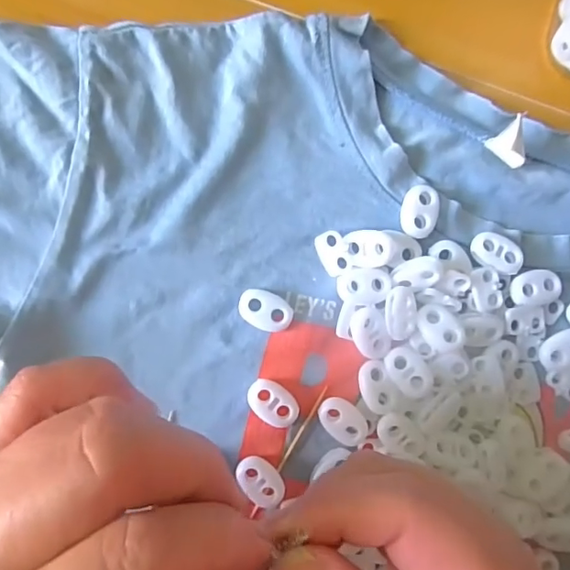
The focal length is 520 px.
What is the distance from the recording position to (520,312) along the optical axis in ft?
0.720

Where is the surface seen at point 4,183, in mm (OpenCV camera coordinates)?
(-109, -39, 201)

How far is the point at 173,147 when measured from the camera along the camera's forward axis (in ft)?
0.686

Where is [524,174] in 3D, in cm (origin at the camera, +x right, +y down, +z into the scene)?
(10.2, -4.7, 22.0)

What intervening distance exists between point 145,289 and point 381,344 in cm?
10.0

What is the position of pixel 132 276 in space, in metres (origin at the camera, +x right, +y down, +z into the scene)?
(-0.062, -0.004, 0.208)

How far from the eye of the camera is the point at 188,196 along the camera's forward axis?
20.8cm

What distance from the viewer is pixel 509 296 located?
22.1 centimetres

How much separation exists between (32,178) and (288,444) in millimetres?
149

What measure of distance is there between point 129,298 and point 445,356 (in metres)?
0.132

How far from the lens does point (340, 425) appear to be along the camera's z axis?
213mm

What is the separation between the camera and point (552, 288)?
0.219m

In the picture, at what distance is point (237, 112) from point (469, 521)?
16.4cm

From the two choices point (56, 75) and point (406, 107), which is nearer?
point (56, 75)

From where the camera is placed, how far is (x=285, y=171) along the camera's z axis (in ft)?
0.703

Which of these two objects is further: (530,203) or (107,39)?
(530,203)

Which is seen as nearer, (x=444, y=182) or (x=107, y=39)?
(x=107, y=39)

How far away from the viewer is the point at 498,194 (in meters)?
0.223

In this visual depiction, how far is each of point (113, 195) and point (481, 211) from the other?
156 millimetres

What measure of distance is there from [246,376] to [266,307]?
30 mm

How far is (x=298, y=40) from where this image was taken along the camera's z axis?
0.668ft
